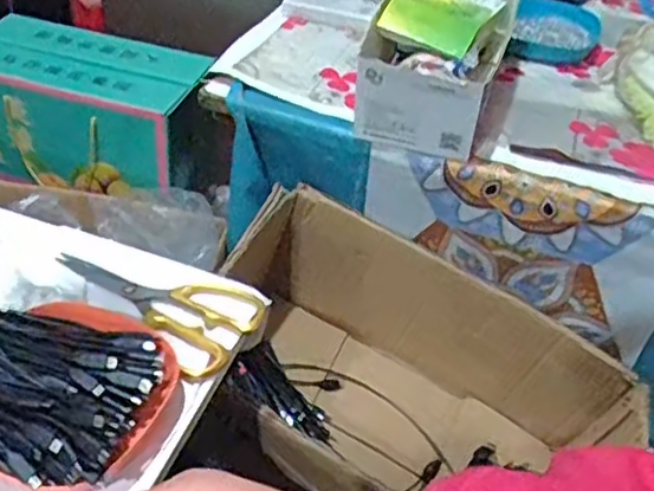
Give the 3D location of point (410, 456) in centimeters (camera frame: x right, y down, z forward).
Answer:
(9.4, 23.6, 85.8)

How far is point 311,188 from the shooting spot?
0.827 m

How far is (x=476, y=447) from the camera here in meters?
0.874

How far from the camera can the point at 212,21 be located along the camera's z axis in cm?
104.1

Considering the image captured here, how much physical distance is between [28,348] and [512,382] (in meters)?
0.563

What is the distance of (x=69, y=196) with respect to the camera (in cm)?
94.4

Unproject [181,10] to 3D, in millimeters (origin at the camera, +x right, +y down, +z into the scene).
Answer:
(-205, -331, 1044)

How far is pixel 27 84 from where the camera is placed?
90.9 centimetres

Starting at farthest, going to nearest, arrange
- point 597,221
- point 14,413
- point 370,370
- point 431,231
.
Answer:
1. point 370,370
2. point 431,231
3. point 597,221
4. point 14,413

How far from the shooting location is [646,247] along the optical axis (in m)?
0.735

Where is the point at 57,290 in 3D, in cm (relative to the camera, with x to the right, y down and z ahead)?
(-21.2, 3.5, 58.4)

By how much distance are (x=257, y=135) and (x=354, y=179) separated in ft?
0.383

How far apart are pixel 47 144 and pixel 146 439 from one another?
58.2cm

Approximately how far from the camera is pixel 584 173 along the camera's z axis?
2.454ft

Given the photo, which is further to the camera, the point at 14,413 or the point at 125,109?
the point at 125,109

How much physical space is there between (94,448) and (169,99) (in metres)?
0.566

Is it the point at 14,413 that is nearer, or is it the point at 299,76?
the point at 14,413

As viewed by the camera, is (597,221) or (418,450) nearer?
(597,221)

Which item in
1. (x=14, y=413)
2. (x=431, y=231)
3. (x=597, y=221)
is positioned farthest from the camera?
(x=431, y=231)

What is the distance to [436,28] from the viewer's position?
2.432 feet

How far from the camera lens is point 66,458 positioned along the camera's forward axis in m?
0.431

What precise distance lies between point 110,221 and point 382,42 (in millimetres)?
405

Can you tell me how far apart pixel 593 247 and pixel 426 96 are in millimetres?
227
